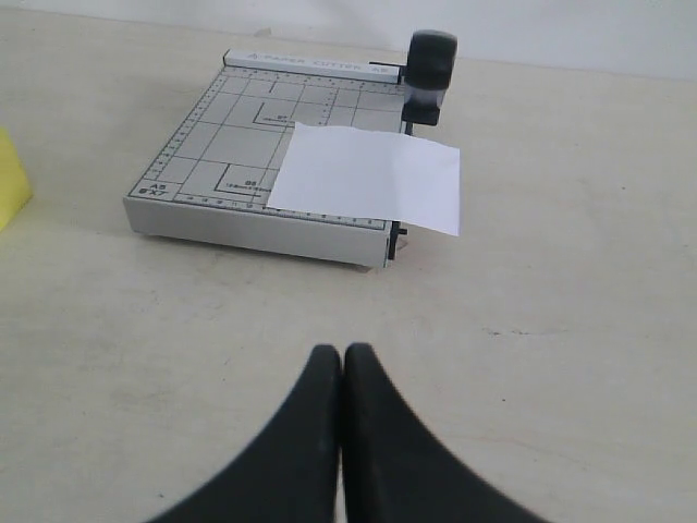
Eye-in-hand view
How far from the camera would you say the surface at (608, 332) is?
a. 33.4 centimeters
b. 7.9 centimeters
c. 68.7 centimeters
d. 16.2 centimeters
a. 33.4 centimeters
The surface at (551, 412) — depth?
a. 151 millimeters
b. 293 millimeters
b. 293 millimeters
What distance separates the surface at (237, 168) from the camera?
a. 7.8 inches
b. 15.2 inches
b. 15.2 inches
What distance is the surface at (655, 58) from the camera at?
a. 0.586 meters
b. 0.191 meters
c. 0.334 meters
a. 0.586 meters
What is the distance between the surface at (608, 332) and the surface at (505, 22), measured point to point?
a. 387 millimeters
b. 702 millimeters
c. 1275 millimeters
a. 387 millimeters
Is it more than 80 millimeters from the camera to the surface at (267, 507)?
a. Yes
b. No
b. No
